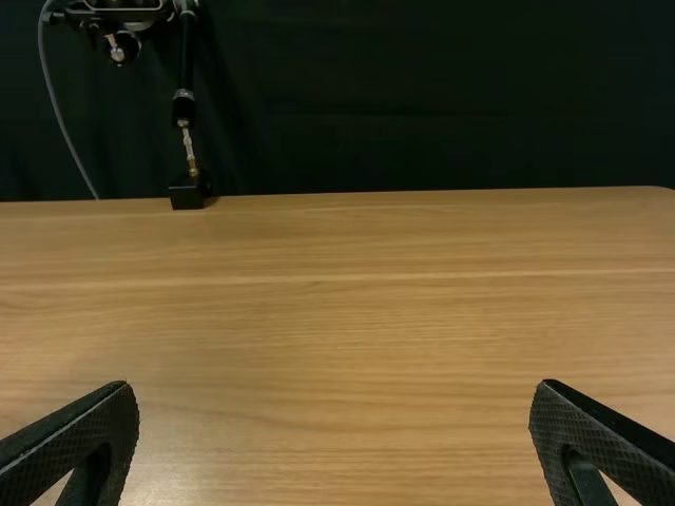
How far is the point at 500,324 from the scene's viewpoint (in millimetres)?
351

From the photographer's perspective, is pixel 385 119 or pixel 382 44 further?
pixel 385 119

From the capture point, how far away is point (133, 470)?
0.247 metres

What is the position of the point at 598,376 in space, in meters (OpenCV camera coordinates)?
(0.195, 0.089, 0.296)

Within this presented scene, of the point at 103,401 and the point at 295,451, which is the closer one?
the point at 103,401

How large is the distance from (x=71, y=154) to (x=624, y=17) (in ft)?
2.959

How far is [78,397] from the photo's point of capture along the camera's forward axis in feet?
0.975

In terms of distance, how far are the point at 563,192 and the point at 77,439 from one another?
660mm

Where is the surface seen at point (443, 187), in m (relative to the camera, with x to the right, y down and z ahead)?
(0.196, -0.119, 0.714)

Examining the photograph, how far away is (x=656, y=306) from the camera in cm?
36.3

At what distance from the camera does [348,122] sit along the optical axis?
67.4cm

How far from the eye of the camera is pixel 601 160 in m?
0.677

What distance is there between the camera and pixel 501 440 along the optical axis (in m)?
0.255

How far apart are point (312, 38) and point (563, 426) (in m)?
0.655

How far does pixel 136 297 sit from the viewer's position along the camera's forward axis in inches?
15.92

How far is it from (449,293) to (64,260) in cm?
43.3

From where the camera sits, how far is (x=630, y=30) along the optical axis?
1.926 ft

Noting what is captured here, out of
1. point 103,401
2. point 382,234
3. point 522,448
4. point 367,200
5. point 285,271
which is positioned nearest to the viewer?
point 103,401

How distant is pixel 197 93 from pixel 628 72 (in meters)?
0.670

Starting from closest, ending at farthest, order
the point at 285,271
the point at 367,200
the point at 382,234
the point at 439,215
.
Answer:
the point at 285,271, the point at 382,234, the point at 439,215, the point at 367,200

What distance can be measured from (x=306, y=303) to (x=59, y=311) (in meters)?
0.238

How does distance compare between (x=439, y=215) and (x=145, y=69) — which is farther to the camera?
(x=145, y=69)

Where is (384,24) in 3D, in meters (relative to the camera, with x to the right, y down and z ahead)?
(0.080, -0.343, 0.604)
